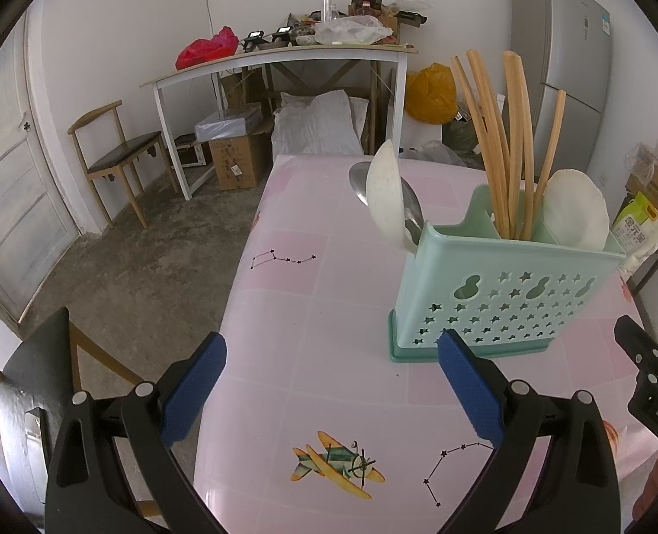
What depth does the camera see the mint-green utensil holder @ (496, 284) at?
14.2 cm
Point to the pink patterned table.
(314, 315)
Say the depth of the cluttered white side table @ (280, 60).
72.2 cm
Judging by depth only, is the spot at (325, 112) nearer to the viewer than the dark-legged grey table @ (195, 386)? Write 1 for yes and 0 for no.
The camera can't see the dark-legged grey table from here.
Is a wooden chair visible? Write 1 for yes and 0 for no.
1
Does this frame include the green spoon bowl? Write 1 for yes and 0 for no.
0
